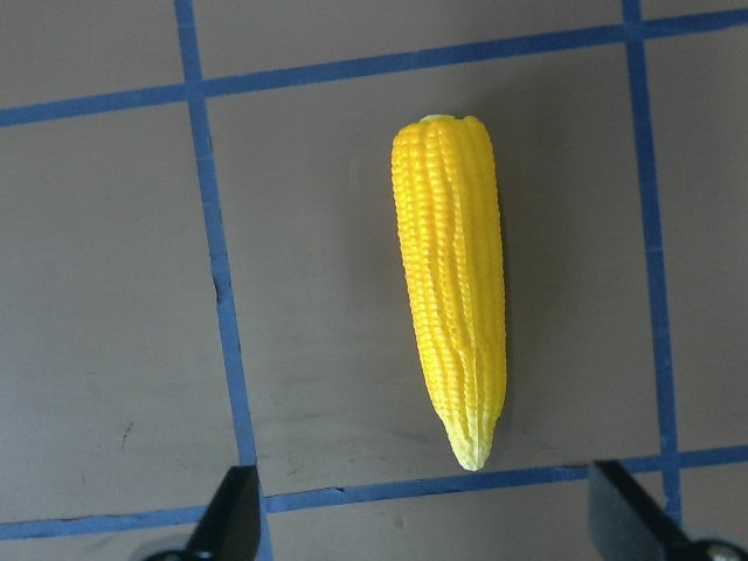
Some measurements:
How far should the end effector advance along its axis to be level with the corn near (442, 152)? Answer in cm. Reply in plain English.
10.9 cm along the approach axis.
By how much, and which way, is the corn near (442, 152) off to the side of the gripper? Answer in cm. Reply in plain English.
1.9 cm to the right, roughly.
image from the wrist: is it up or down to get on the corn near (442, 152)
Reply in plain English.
I'd say up.
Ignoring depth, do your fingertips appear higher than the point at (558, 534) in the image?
Yes.
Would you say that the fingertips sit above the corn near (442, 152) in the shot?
No.
